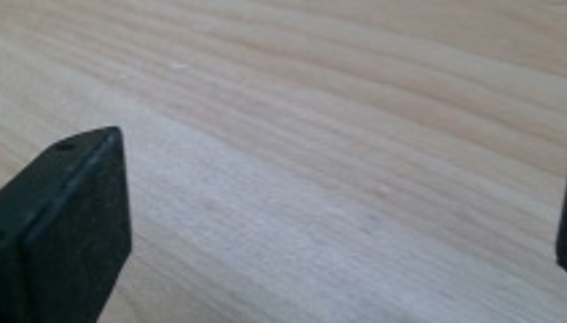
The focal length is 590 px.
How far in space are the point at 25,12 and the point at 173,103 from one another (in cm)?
5.5

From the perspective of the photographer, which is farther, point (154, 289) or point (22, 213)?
point (154, 289)

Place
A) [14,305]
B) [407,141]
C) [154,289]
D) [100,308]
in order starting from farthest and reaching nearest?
[407,141], [154,289], [100,308], [14,305]

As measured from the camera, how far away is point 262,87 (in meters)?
0.156

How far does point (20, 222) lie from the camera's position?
2.58 inches

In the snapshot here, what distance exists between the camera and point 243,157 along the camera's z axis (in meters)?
0.143

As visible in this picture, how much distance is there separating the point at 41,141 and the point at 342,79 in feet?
0.259

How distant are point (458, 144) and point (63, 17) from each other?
11.5 cm

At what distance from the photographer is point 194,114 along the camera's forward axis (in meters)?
0.150

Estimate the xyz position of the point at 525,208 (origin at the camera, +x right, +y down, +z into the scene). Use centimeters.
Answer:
(5.9, 1.1, 14.0)

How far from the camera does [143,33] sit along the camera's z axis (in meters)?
0.164

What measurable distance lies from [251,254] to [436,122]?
61 mm

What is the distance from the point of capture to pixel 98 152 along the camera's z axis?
0.280 ft

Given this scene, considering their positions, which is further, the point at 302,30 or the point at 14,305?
the point at 302,30

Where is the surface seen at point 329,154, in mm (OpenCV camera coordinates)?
(11, -2, 145)

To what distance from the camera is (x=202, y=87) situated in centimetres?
15.5

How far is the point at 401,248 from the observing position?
0.132m

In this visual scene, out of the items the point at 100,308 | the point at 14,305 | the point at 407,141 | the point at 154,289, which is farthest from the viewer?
the point at 407,141

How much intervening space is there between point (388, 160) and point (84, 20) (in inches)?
3.70

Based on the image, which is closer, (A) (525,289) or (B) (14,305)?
(B) (14,305)

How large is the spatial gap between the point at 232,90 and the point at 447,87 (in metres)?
0.059

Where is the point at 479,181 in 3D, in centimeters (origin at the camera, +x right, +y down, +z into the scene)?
(4.9, 0.5, 14.4)

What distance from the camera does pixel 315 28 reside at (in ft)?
0.556
